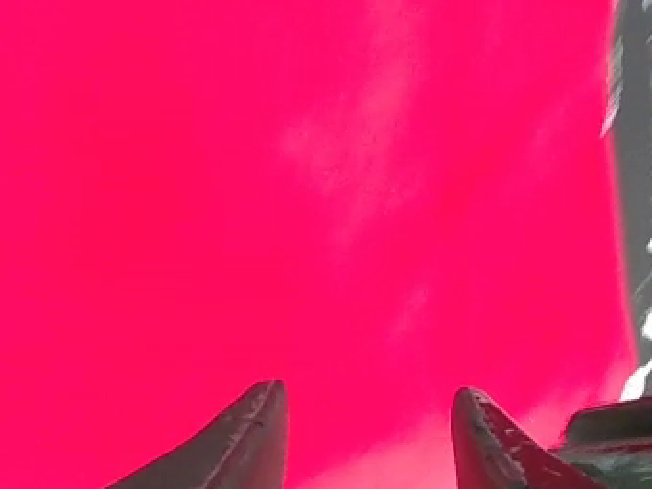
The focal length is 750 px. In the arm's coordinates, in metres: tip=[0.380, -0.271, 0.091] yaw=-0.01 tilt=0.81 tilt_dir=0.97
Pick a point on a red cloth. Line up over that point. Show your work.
Red cloth: at (181, 121)
Where the gripper would land: (235, 320)
Error right in the picture: about -0.013 m
Error up in the picture: about 0.056 m
Picture right, in the arm's axes = (cos(yaw), sin(yaw)) = (cos(-0.01), sin(-0.01)) = (1.000, -0.010)
Picture up, in the arm's axes = (-sin(yaw), cos(yaw)) = (0.010, 1.000)
Move = error right * picture right + error up * picture up = -0.013 * (1.000, -0.010) + 0.056 * (0.010, 1.000) = (-0.012, 0.056) m
Target = tip + move = (0.380, -0.271) + (-0.012, 0.056) = (0.368, -0.215) m
Length of the move = sqrt((-0.012)^2 + 0.056^2) = 0.057 m
Lined up to begin with (within 0.02 m)? 0.057 >= 0.02, so no
